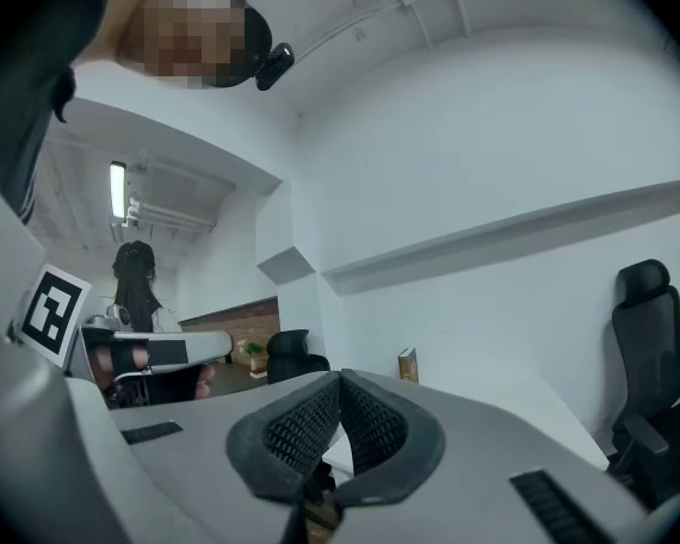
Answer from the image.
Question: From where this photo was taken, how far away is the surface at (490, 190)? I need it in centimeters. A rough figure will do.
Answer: 61 cm

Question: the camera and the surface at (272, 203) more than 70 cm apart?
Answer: yes

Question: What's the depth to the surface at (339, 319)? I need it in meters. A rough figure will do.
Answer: 1.10 m

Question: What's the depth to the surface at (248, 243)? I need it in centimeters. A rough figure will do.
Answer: 174 cm

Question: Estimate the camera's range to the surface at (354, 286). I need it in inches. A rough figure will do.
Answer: 44 in

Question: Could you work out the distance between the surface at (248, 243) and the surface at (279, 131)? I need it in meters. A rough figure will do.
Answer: 1.09 m

